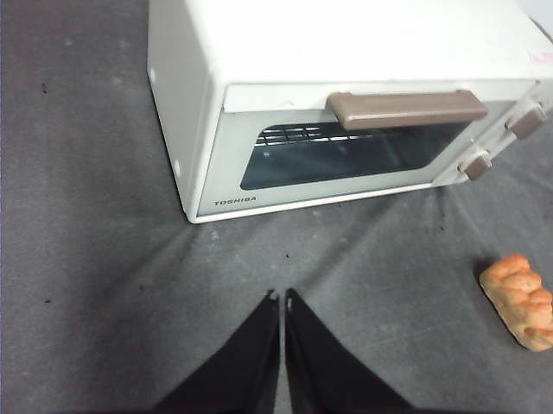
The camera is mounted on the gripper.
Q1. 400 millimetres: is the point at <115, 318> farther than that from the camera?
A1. no

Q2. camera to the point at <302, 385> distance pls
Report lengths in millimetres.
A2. 80 millimetres

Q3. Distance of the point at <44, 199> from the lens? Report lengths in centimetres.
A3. 36.7 centimetres

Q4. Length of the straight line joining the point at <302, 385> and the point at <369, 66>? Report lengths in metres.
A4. 0.241 metres

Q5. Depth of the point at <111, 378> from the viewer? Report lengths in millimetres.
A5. 306 millimetres

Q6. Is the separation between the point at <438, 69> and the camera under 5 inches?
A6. no

